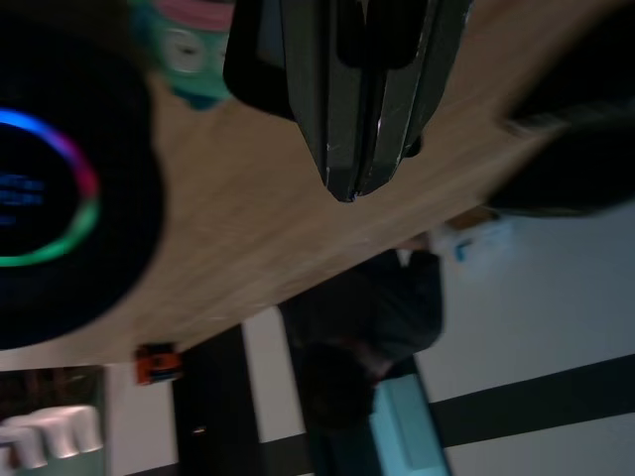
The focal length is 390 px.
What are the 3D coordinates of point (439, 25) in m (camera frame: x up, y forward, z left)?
(0.036, 0.064, -0.019)

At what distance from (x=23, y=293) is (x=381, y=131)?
188 mm

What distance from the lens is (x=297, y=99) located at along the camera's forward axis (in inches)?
3.01

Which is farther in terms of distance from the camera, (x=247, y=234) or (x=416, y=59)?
(x=247, y=234)

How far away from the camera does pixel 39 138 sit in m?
0.188

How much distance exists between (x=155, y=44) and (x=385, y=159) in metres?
0.196

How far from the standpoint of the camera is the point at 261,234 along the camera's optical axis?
21.81 inches

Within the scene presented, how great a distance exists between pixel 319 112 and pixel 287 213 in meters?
0.442

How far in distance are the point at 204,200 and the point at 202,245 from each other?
4.60 inches

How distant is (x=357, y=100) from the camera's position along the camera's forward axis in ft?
0.227

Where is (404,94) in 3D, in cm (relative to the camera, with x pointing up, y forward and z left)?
(2.7, 6.9, -1.5)

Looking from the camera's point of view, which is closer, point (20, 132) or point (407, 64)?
point (407, 64)

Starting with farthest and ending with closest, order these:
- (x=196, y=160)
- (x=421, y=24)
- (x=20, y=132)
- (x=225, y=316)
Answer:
(x=225, y=316)
(x=196, y=160)
(x=20, y=132)
(x=421, y=24)

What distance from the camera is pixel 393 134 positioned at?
78 mm

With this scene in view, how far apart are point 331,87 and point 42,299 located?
18.6cm

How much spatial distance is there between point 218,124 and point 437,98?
29.1 centimetres

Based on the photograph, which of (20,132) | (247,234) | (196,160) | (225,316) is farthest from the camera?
(225,316)

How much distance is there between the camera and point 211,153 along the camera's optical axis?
14.59 inches

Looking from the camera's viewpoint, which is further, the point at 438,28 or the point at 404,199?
the point at 404,199

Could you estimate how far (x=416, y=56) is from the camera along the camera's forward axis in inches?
2.48

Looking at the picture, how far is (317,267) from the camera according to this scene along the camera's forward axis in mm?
737

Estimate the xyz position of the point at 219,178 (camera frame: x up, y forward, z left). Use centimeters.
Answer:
(7.3, 40.8, 10.3)

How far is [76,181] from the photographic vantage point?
0.199 metres
